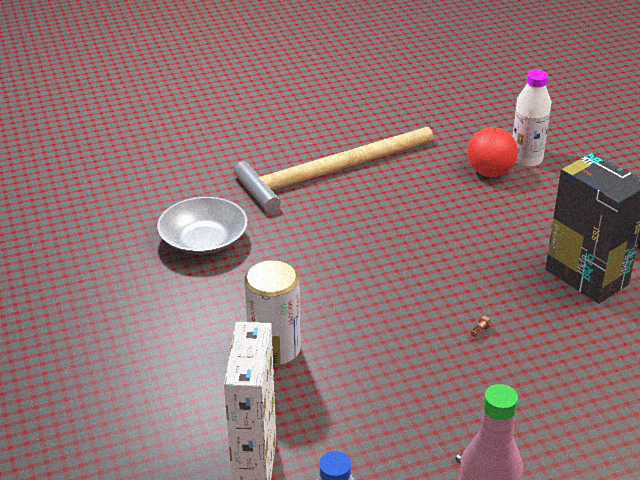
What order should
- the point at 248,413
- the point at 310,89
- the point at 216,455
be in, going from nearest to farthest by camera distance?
1. the point at 248,413
2. the point at 216,455
3. the point at 310,89

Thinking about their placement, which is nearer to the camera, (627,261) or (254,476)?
(254,476)

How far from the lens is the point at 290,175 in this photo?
65.36 inches

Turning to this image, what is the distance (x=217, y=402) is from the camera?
1314 millimetres

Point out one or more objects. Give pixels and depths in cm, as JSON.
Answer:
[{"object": "can", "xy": [275, 306], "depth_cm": 129.9}, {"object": "bottle", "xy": [532, 119], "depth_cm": 166.3}]

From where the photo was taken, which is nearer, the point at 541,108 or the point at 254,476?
the point at 254,476

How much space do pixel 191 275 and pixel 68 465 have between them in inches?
14.00

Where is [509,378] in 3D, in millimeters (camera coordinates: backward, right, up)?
(-1344, 234, -171)

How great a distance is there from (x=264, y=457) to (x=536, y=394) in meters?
0.368

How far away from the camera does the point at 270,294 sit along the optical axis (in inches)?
50.75

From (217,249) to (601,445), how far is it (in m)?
0.577

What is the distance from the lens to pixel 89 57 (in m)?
2.007

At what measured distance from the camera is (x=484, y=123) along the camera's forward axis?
1817mm

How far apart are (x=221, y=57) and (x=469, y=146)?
0.563m

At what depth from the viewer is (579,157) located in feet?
5.690

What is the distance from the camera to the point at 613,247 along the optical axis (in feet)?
4.592

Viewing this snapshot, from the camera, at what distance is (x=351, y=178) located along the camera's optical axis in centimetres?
169.1

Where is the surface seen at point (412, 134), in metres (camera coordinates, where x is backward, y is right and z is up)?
(-1.744, 0.148, 0.169)
